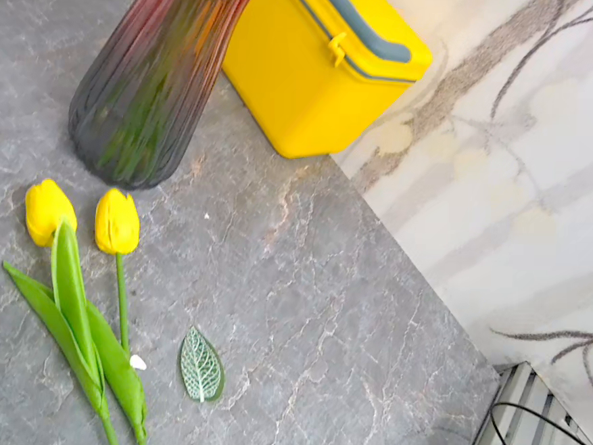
> Along the viewing direction, how far away is the surface at (386,220)? Measure in millimeters. A rough figure will do. Format: JSON
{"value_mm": 718}
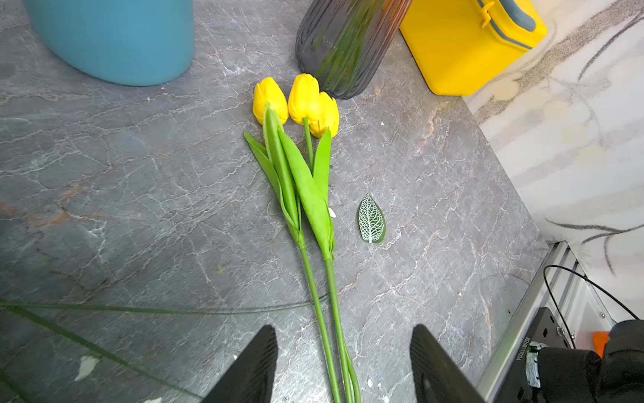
> Along the viewing direction, how far away is the surface at (297,103)? Measure in millimeters. A rough figure will do. Format: JSON
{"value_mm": 234}
